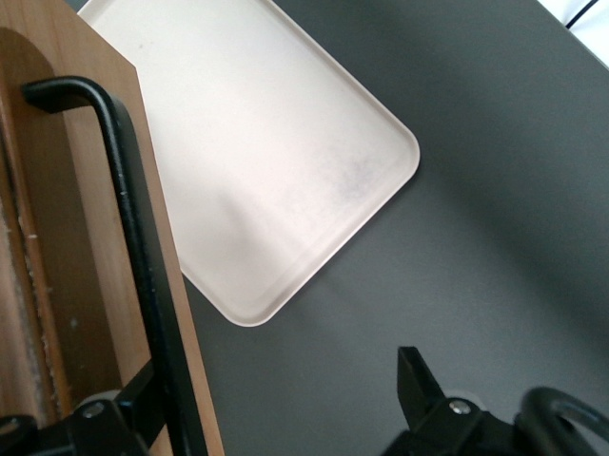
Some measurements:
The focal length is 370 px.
Q1. How far away from the viewer does the spot at pixel [540, 132] sit?
A1. 377 mm

Q2. Could you check if the spot at pixel [33, 201] is closer to the camera than 160 mm?
A2. yes

Q3. depth of the spot at pixel [83, 398]
A3. 126 mm

Q4. Can you estimate how far the spot at pixel [297, 267] is from the spot at pixel [540, 132]?
A4. 289 mm

Q5. Estimate depth: the spot at pixel [492, 335].
A5. 377 mm

Q6. the depth at the spot at pixel [297, 267]?
A6. 388 mm

Q7. Measure how far the spot at pixel [298, 214] and the spot at pixel [83, 398] are from each other.
A7. 281 mm

